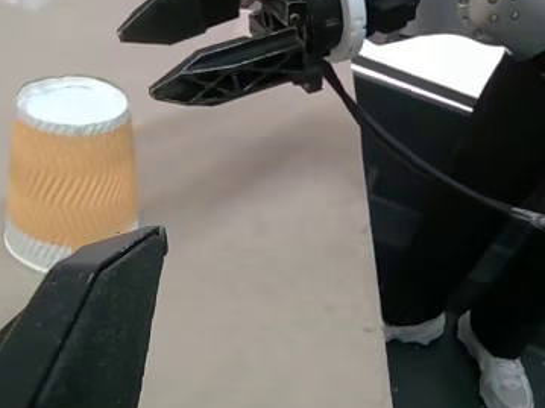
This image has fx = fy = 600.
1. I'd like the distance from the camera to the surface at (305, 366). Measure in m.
Maybe 0.277 m.
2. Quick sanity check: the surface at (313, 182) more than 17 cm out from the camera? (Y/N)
Y
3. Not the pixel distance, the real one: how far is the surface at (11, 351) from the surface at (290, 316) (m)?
0.241 m or so.
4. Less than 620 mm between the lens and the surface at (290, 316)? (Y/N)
Y
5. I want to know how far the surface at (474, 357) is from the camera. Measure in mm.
Close to 1352 mm.
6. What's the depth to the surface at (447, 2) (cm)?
Estimated at 34.3 cm.
